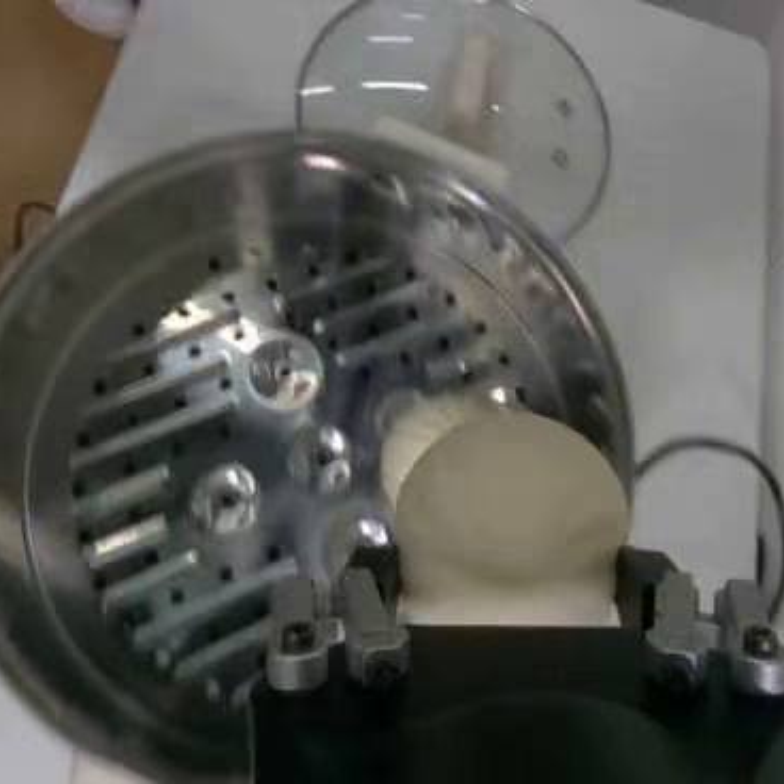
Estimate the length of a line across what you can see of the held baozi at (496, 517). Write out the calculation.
True span ≈ 7.6 cm
Opposite edges: (397, 516), (629, 520)
Apparent span = √((629 - 397)² + (520 - 516)²) = 232 px
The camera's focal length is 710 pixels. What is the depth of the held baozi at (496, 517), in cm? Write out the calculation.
Distance = focal length × true span / apparent span = 710 × 7.6 / 232 = 23.3 cm
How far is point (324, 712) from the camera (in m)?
0.14
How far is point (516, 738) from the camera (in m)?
0.13
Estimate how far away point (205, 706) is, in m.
0.33
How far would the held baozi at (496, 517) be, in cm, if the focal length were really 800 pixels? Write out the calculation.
Distance = focal length × true span / apparent span = 800 × 7.6 / 232 = 26.2 cm
